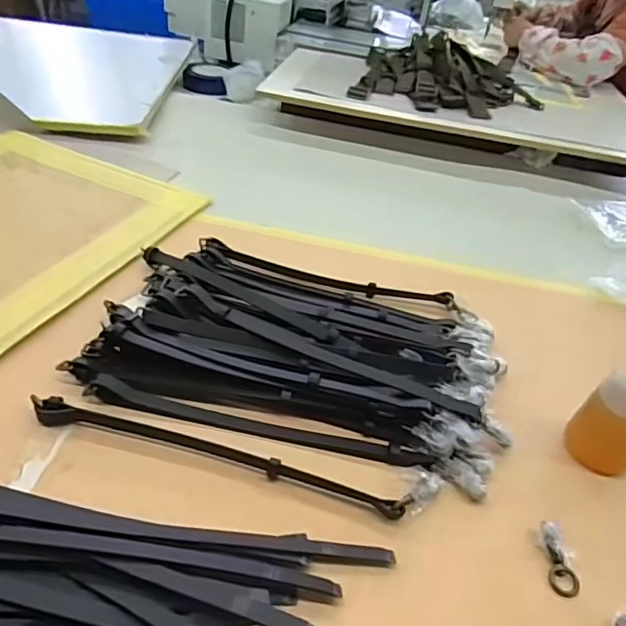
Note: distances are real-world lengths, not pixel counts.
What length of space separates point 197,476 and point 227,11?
1440mm

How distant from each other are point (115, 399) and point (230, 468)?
0.134m

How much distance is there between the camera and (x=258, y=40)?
155.9 cm

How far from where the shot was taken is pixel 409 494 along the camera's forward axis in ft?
1.509

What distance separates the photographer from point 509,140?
1.156 metres

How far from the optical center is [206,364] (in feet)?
1.822

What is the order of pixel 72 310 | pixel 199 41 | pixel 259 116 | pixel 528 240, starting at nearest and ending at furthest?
pixel 72 310
pixel 528 240
pixel 259 116
pixel 199 41

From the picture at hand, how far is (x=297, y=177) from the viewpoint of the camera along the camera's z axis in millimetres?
1121

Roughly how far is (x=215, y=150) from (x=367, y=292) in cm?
53.0

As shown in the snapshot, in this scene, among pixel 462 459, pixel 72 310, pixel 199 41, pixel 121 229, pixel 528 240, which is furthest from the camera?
pixel 199 41

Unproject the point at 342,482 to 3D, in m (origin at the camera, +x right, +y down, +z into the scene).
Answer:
(0.026, 0.148, 0.474)

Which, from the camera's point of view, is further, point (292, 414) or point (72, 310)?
point (72, 310)

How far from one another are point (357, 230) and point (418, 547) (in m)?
0.771

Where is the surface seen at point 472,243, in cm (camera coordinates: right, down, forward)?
(31.0, -13.6, 105.7)

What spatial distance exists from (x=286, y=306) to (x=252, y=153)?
1.871 ft

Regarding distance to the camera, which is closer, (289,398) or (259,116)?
(289,398)

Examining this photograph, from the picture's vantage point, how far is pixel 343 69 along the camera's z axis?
1.231 metres

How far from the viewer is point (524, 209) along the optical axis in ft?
3.295

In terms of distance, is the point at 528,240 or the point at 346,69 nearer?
the point at 528,240

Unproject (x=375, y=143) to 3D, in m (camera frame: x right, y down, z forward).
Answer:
(0.135, -0.366, 1.176)

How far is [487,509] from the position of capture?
477 millimetres

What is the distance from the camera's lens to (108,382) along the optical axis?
1.686ft

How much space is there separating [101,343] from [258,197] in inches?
23.88
